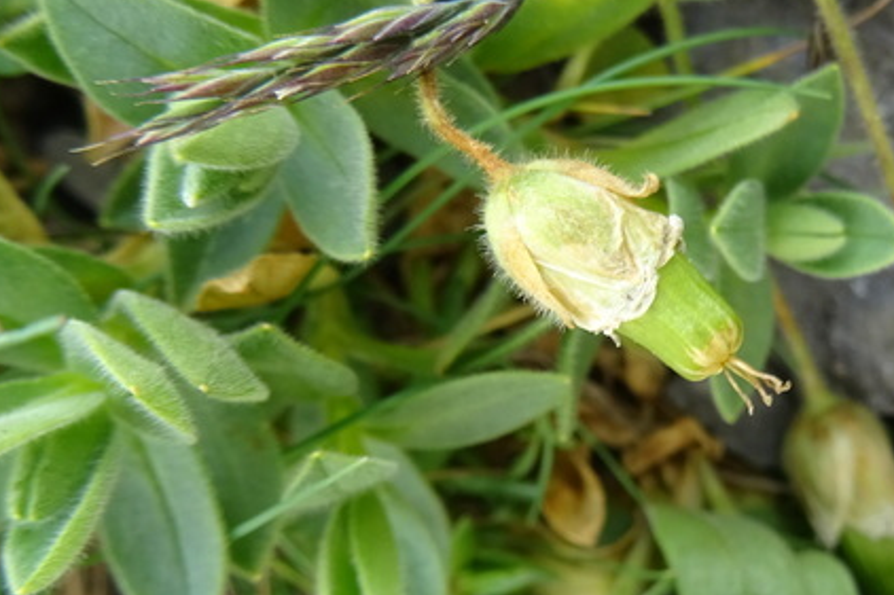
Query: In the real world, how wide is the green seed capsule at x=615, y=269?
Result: ~0.7cm
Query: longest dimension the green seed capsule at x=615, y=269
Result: ~1.4cm
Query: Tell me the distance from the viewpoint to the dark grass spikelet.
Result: ~7.8cm
